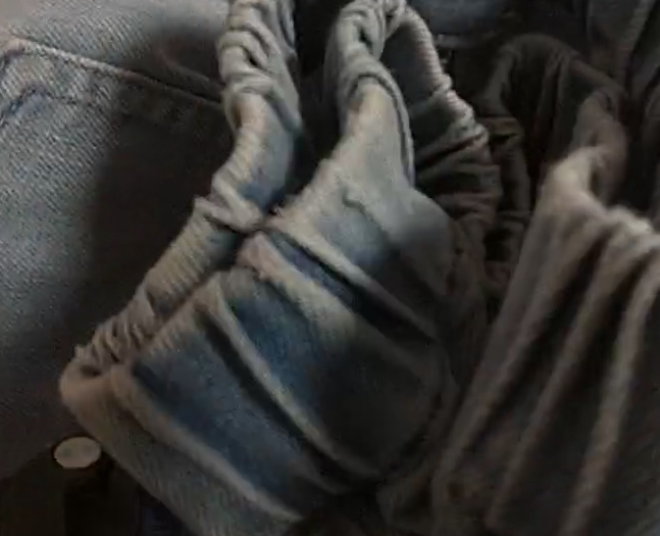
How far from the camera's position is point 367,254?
0.073 m

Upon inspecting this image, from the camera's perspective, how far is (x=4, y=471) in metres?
0.103

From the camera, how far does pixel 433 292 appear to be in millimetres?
77

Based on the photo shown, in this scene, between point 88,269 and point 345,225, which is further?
point 88,269

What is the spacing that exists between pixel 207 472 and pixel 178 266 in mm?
26

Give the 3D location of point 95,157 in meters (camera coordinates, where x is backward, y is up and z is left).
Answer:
(-0.114, 0.020, 0.045)

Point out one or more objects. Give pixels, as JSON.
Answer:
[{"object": "pants", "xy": [442, 247]}]

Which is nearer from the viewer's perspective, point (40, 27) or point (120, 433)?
point (120, 433)

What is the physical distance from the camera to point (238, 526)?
0.078 metres

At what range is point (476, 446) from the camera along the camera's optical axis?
0.228ft

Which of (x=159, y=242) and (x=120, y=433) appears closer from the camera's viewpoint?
(x=120, y=433)

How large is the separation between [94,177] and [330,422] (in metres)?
0.069

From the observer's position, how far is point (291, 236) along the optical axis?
69 mm

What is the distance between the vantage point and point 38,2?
111 mm

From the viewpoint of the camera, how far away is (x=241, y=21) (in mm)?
82

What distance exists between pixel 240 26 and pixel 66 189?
0.172 feet

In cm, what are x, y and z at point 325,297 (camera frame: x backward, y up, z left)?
(-7.2, -0.3, 0.0)

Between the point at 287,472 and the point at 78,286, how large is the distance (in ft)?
0.198
